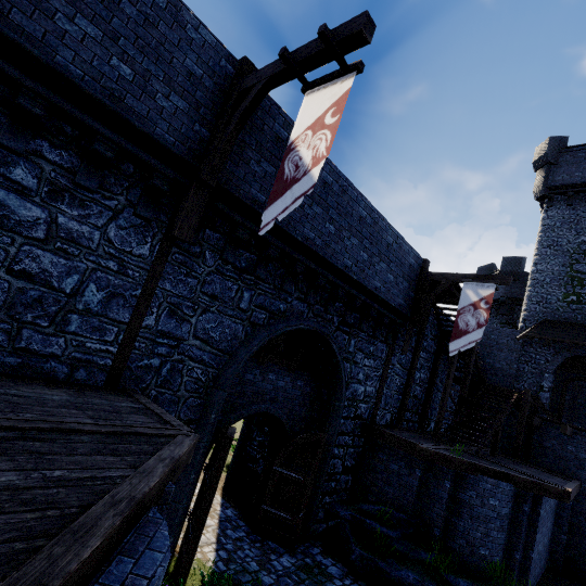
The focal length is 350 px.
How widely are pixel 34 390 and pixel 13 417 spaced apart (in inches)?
58.6

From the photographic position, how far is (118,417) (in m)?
5.03

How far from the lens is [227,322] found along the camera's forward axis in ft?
27.4

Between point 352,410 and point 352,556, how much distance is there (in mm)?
4274

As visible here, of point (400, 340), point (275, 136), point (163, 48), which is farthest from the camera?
point (400, 340)

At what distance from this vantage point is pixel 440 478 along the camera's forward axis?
11203 mm

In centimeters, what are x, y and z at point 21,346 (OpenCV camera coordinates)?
(-425, 86, 573)

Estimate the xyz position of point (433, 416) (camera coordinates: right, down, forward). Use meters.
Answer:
(7.38, 6.45, 17.49)

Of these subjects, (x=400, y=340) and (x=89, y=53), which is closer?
(x=89, y=53)

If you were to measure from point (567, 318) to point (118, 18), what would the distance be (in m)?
22.6

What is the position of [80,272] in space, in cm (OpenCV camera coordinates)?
(-360, -33, 621)

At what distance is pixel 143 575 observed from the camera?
2544mm

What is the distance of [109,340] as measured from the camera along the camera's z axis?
659cm

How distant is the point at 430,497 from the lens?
11196 millimetres

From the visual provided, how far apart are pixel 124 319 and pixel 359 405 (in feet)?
29.4

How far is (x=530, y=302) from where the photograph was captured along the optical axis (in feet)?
65.2

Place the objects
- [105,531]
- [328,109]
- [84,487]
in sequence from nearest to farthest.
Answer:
[105,531], [84,487], [328,109]

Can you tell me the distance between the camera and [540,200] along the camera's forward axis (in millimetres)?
21631

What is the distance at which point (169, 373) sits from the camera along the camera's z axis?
24.5ft

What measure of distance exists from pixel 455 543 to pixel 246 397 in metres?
8.26

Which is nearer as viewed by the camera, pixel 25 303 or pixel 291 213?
pixel 25 303

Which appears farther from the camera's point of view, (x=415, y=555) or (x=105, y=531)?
(x=415, y=555)

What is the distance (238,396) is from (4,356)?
18.3 feet
